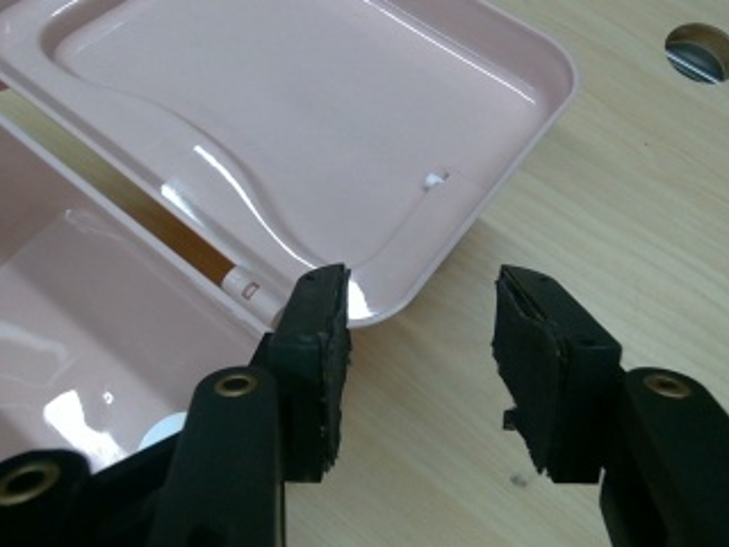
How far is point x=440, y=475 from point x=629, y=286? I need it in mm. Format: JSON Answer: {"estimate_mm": 148}
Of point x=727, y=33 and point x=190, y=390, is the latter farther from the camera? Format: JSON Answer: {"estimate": false}
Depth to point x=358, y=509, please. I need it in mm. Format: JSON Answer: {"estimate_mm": 243}
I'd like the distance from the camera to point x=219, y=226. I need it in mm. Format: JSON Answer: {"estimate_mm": 168}
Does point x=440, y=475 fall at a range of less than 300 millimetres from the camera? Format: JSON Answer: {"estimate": true}
